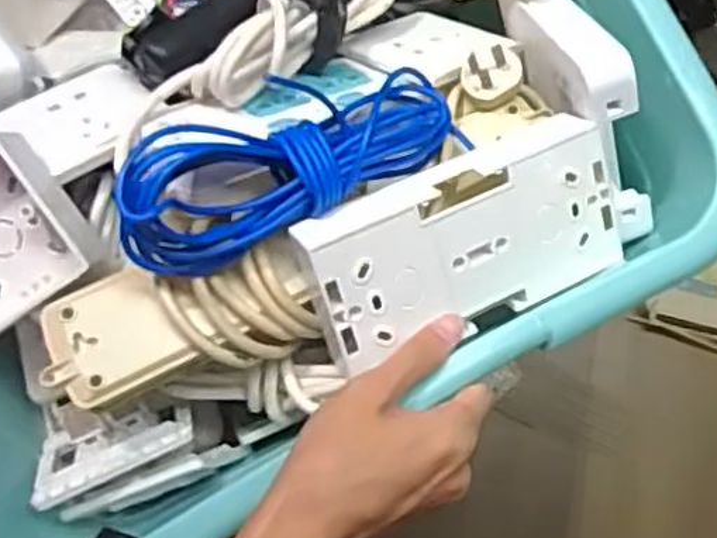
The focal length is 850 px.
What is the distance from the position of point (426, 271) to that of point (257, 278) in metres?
0.087

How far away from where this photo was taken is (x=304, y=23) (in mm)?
476

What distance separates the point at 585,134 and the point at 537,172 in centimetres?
3.5

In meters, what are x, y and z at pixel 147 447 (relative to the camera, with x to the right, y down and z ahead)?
(-0.110, 0.092, 0.471)

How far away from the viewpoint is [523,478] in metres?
1.500

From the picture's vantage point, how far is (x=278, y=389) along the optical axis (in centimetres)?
49.0

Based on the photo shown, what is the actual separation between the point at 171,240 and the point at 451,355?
15.1 cm

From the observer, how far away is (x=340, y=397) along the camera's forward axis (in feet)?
1.346

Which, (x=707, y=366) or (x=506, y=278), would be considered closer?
(x=506, y=278)

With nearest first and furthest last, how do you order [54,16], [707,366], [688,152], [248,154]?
[248,154], [688,152], [54,16], [707,366]

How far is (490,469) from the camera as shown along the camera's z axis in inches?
59.39

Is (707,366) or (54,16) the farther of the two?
(707,366)

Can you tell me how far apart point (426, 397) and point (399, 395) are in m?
0.024

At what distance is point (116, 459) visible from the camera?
0.470 metres

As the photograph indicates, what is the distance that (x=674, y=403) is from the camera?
1.420 m

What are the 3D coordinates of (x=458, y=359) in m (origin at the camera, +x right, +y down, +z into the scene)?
(0.052, 0.045, 0.436)

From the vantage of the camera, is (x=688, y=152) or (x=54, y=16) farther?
(x=54, y=16)

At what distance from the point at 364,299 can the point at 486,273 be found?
70 millimetres

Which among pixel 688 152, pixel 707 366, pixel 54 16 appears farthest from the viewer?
pixel 707 366

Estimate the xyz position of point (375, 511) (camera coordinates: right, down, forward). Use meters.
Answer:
(0.009, 0.107, 0.394)

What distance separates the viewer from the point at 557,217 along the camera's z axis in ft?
1.483

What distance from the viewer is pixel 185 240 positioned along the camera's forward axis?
425 mm

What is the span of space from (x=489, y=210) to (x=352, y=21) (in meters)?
0.153
